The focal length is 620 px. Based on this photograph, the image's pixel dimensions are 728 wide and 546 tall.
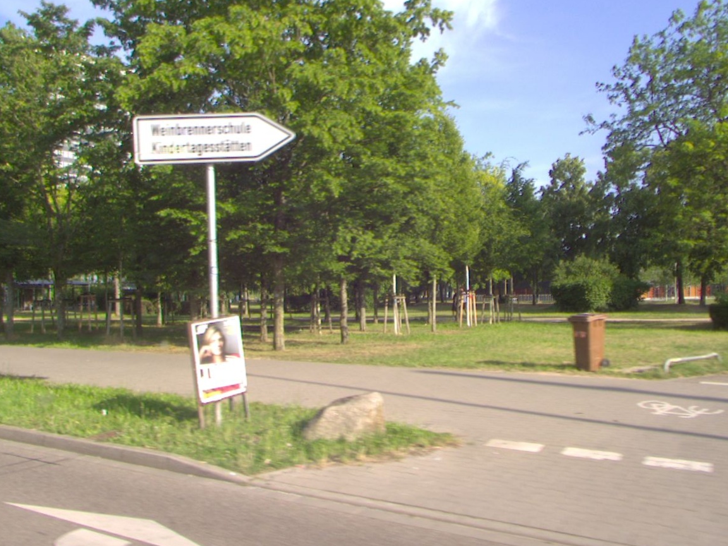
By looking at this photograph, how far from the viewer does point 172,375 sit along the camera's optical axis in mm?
11062

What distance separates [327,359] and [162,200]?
209 inches

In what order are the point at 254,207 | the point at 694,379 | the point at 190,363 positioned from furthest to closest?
the point at 254,207 → the point at 190,363 → the point at 694,379

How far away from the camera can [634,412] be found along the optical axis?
714 centimetres

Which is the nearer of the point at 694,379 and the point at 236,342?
the point at 236,342

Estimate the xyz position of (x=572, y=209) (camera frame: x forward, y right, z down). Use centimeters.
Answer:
(4878, 1627, -472)

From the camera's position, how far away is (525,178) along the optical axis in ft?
99.0

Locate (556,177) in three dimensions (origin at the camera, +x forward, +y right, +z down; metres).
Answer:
(51.03, 15.61, -7.43)

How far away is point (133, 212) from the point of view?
46.6 feet

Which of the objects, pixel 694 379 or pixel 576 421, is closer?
pixel 576 421

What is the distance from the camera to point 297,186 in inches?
541

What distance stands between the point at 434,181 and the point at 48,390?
8.20 metres

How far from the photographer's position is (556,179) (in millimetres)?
51479

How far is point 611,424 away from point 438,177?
7.46 meters

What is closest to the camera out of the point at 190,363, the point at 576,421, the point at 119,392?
the point at 576,421

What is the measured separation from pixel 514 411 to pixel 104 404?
538 cm

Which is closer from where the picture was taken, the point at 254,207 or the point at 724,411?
the point at 724,411

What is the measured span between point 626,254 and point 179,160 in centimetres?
4515

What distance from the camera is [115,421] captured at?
23.9 ft

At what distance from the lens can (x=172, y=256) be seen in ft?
53.7

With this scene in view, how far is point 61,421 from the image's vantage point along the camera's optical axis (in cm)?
736

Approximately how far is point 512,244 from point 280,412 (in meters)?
20.9

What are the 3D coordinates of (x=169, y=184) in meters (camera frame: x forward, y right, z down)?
(16.16, -5.06, -2.21)
